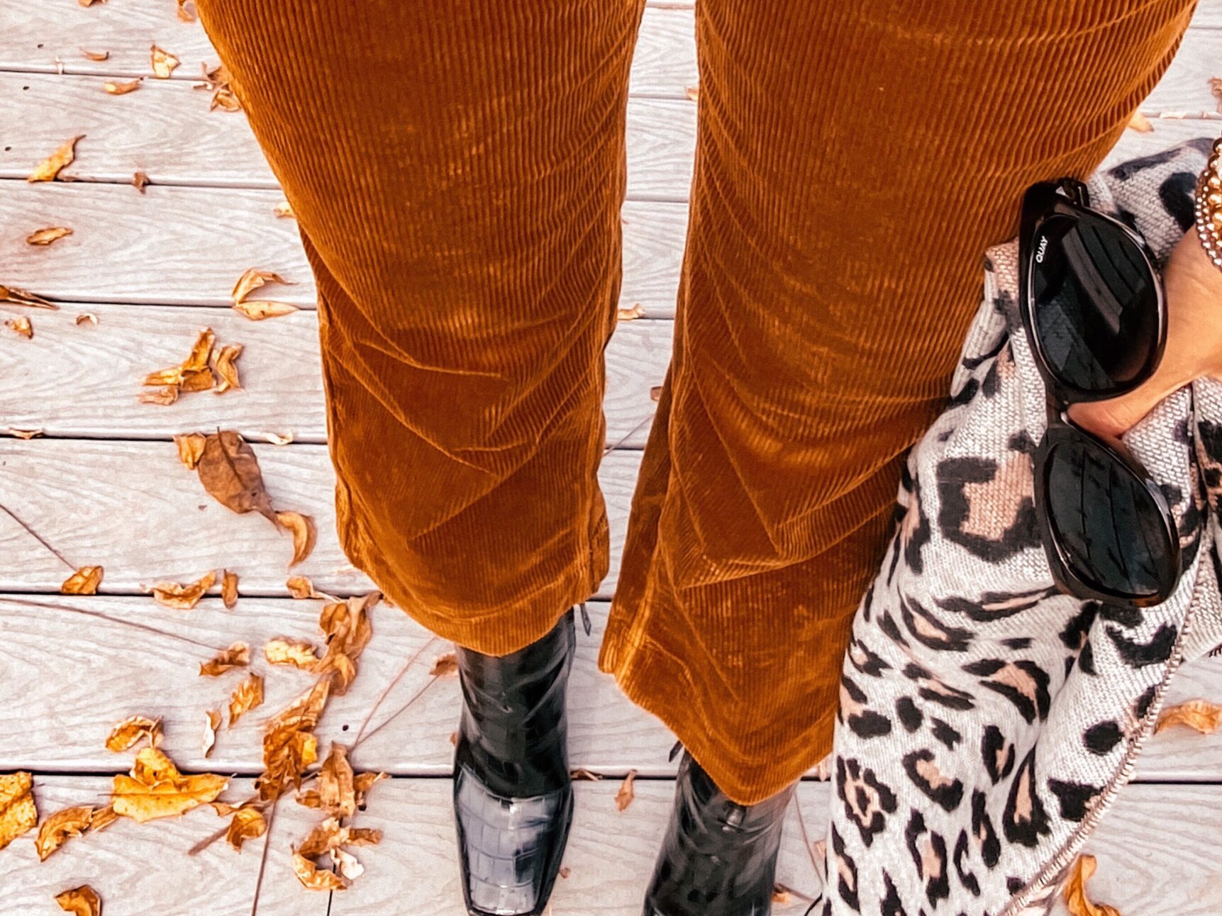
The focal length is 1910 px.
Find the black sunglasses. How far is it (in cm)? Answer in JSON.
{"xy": [1084, 366], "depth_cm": 69.8}
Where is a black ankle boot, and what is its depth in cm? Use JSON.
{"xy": [513, 777], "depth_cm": 114.3}
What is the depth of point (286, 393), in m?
1.394
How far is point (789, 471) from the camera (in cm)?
82.3
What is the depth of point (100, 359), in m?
1.394
